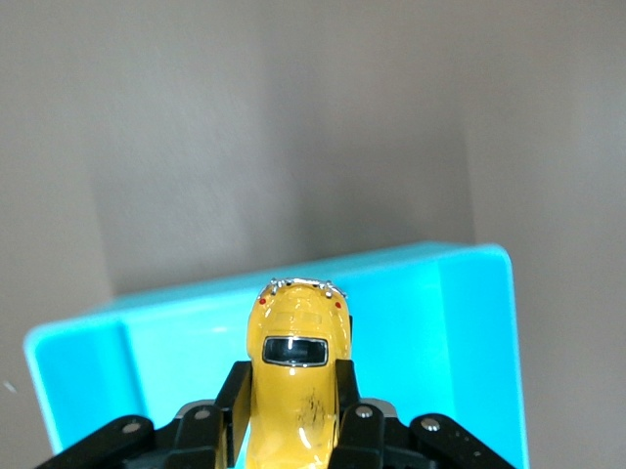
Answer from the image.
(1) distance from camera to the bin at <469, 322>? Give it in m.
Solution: It's roughly 0.332 m from the lens.
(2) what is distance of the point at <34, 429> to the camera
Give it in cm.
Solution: I'd say 33.1 cm.
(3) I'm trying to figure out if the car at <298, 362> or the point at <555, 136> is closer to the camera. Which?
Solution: Closer: the car at <298, 362>
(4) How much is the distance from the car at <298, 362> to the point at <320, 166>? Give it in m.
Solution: That's roughly 0.218 m.
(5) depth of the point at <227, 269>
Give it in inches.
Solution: It's 13.2 in away.
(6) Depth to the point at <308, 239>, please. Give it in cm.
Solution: Depth: 34.2 cm.
